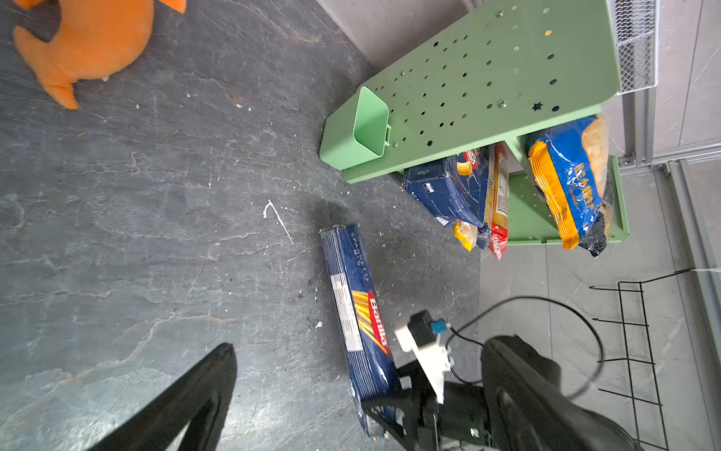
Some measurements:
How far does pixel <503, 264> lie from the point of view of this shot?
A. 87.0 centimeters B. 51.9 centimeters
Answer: A
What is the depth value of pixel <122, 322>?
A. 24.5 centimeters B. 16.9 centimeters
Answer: A
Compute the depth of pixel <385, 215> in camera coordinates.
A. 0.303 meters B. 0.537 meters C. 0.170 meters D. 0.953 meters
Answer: B
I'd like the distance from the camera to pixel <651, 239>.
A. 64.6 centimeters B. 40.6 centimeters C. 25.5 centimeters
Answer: A
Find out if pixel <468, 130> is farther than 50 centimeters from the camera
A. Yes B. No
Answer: B
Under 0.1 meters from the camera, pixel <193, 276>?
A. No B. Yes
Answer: A
